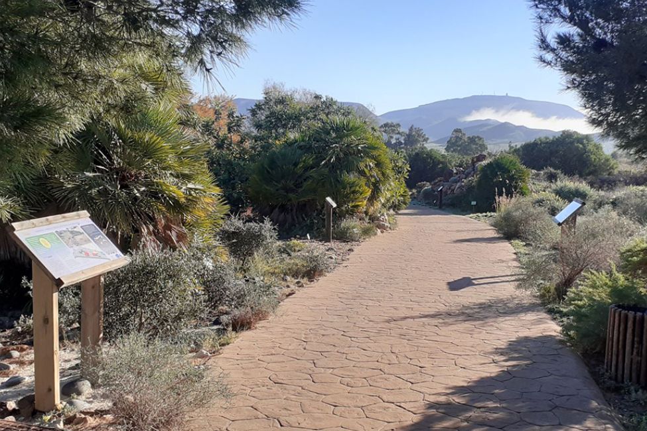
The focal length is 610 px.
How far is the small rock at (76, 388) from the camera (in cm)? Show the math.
Edge pixels: (60, 388), (92, 386)
True size ≈ 23.8 cm
Apparent size = √((92 − 60)² + (388 − 386)²) = 32 px
Distance from the camera = focal length × true size / apparent size = 610 × 23.8 / 32 = 453.7 cm
